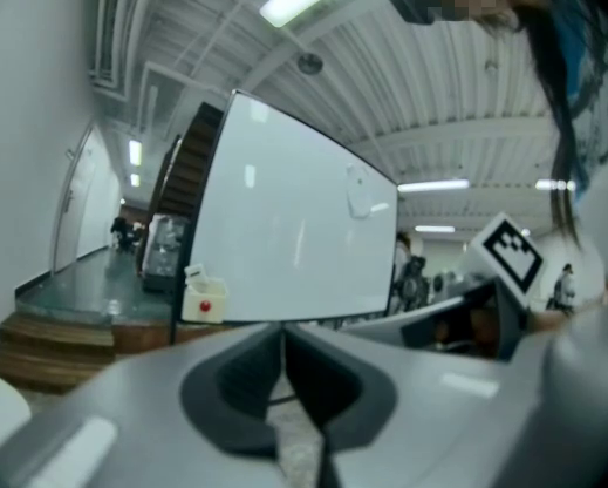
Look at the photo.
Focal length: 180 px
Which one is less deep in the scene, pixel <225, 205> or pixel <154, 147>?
pixel <225, 205>
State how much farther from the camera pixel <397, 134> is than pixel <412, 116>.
0.33 metres
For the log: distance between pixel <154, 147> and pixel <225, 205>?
3.59 metres
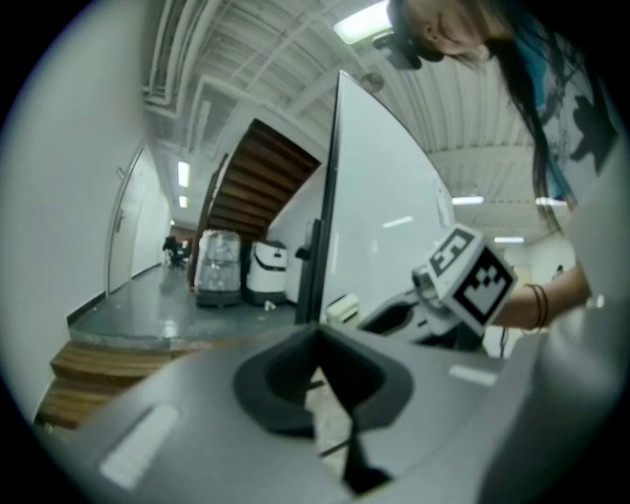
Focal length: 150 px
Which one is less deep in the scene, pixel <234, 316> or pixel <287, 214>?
pixel <234, 316>
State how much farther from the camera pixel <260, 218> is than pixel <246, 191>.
0.67 metres
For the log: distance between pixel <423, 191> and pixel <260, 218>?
3.07 metres
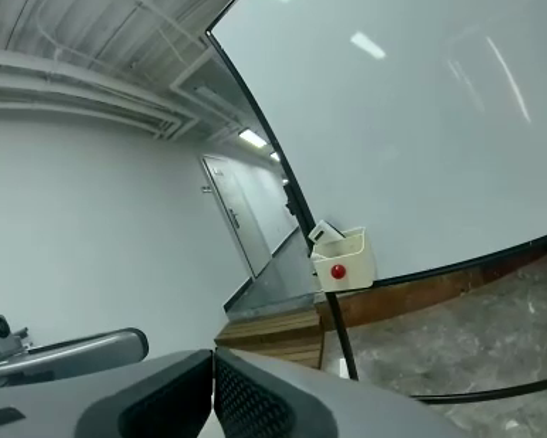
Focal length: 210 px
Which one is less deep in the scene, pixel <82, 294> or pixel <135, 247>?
pixel <82, 294>
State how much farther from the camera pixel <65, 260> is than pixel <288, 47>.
0.46 metres
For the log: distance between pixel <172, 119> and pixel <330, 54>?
2.32 metres
